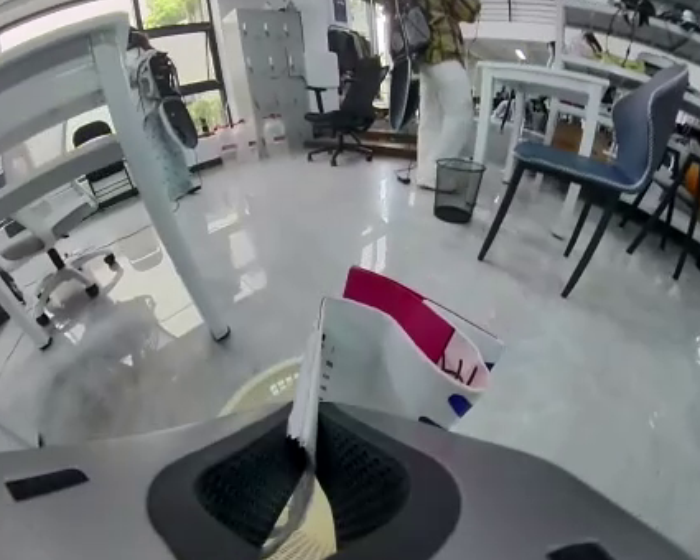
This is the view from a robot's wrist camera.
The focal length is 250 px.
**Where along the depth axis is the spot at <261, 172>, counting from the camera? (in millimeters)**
2244 mm, roughly.

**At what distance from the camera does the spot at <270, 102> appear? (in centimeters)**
Approximately 264.0 cm.

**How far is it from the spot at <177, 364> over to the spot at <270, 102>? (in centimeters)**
About 323.9 cm apart.

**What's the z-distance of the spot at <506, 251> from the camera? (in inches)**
39.9 in.

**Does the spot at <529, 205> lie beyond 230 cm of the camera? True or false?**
False

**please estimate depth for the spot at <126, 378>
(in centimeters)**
Around 52.3 cm.

